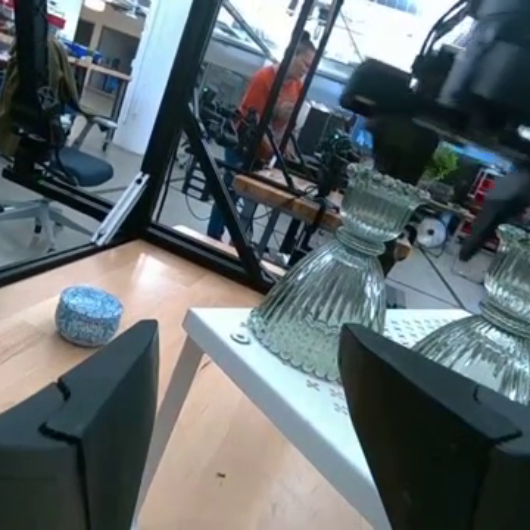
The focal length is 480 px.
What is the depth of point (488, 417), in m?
0.06
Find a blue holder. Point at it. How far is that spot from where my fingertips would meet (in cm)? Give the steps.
Where the fingertips would meet: at (256, 345), depth ≈ 10.9 cm
Blue holder: at (89, 311), depth ≈ 44.3 cm
Forward = object depth - fingertip depth = 44.3 - 10.9 = 33.4 cm
Right of the fingertips ≈ -12.2 cm
Down from the fingertips ≈ 2.5 cm
Straight-line distance = √(forward² + right² + down²) = √(33.4² + (-12.2)² + 2.5²) = 35.6 cm
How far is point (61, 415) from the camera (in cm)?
6.5
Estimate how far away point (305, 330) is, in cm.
21.6
